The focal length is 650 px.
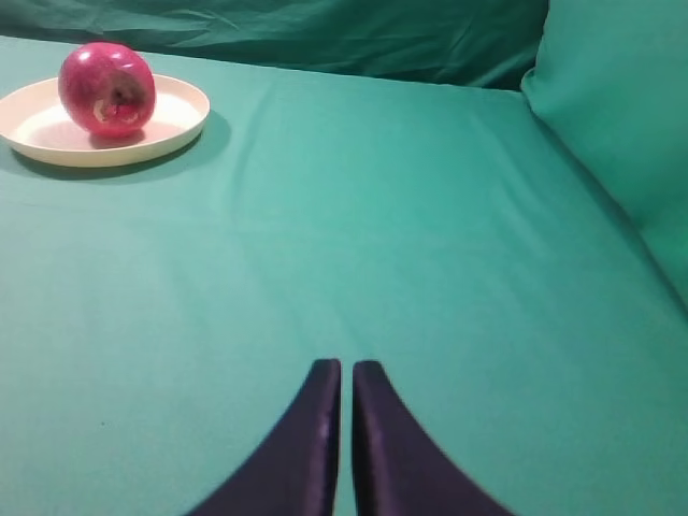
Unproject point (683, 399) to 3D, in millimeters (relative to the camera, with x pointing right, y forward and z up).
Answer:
(178, 334, -62)

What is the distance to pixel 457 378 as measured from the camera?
33.0cm

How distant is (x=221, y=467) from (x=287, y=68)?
1.914ft

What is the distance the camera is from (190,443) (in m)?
0.282

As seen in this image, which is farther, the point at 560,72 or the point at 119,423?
the point at 560,72

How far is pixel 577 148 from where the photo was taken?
1.854 feet

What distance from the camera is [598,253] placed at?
44.8cm

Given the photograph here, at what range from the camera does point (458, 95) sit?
0.689 m

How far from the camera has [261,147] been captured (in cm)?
52.6

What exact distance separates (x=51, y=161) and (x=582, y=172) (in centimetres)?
41.9

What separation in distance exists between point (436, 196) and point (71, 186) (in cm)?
26.0

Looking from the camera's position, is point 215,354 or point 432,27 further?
point 432,27

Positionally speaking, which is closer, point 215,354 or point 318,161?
point 215,354

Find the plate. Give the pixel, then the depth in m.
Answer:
(177, 117), 0.557 m

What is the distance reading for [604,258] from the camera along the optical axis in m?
0.444

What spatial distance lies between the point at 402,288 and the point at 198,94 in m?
0.294

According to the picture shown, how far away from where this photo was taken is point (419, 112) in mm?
632

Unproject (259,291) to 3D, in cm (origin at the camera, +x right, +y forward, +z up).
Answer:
(-4.2, 37.5, -0.8)
